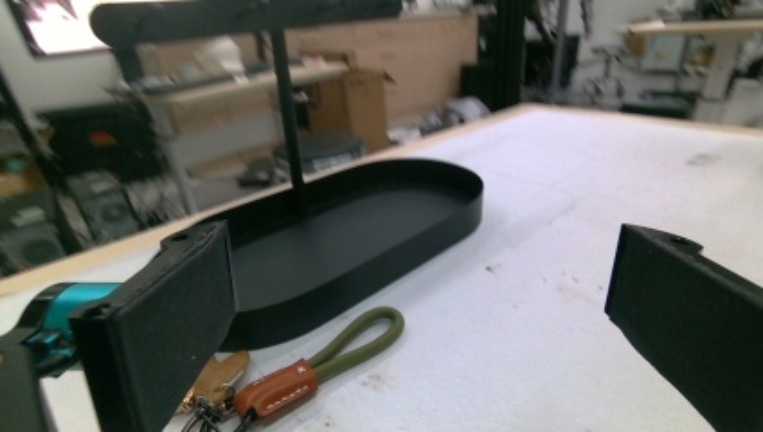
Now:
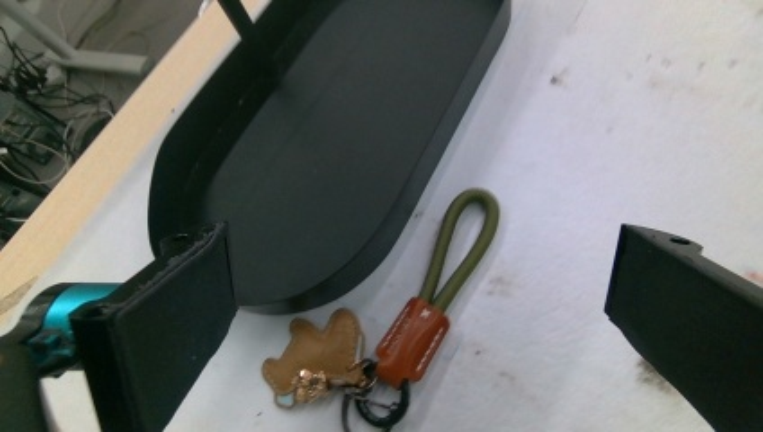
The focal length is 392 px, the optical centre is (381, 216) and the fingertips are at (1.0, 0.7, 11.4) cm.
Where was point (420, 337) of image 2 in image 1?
[285, 386]
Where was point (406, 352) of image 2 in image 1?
[265, 391]
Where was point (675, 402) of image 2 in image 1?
out of view
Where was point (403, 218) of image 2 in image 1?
[330, 313]
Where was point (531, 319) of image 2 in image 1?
[386, 414]
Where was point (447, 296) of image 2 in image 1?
[326, 367]
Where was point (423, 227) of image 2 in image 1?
[341, 325]
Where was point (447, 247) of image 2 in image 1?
[348, 338]
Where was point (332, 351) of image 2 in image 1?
[213, 376]
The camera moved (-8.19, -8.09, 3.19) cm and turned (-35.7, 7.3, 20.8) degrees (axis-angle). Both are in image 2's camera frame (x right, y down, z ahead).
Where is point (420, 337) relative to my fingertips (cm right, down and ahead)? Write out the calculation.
Same point in image 1: (285, 386)
Lens distortion: small
Without the rotation = (285, 386) rotated by (35.7, -7.3, -20.8) degrees = (261, 168)
Shift in y = 168 - 337 = -169 px
Pixels from centre = 168 - 216 = -48 px
Depth = (focal length * move down - pixels from centre * move ahead) / shift = (392 * (-8.09) - (-48) * 3.19) / (-169) = (-3171.28 - (-153.12)) / (-169) = -3018.16 / (-169) = 17.9 cm
Right of the camera = (x - centre x) * depth / focal length = (420 - 381) * 17.9 / 392 = 1.8 cm
Down from the camera = (y - centre y) * depth / focal length = (337 - 216) * 17.9 / 392 = 5.5 cm
Offset = (right, down, depth) - fingertips = (1.8, 5.5, 17.9) - (1.0, 0.7, 11.4) = (0.8, 4.8, 6.5) cm
Between the fingers? no
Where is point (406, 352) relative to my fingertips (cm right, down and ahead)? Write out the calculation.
Same point in image 1: (265, 391)
Lens distortion: small
Without the rotation = (265, 391) rotated by (35.7, -7.3, -20.8) degrees = (246, 179)
Shift in y = 179 - 352 = -173 px
Pixels from centre = 179 - 216 = -37 px
Depth = (focal length * move down - pixels from centre * move ahead) / shift = (392 * (-8.09) - (-37) * 3.19) / (-173) = (-3171.28 - (-118.03)) / (-173) = -3053.25 / (-173) = 17.6 cm
Right of the camera = (x - centre x) * depth / focal length = (406 - 381) * 17.6 / 392 = 1.1 cm
Down from the camera = (y - centre y) * depth / focal length = (352 - 216) * 17.6 / 392 = 6.1 cm
Offset = (right, down, depth) - fingertips = (1.1, 6.1, 17.6) - (1.0, 0.7, 11.4) = (0.1, 5.4, 6.2) cm
Between the fingers? no
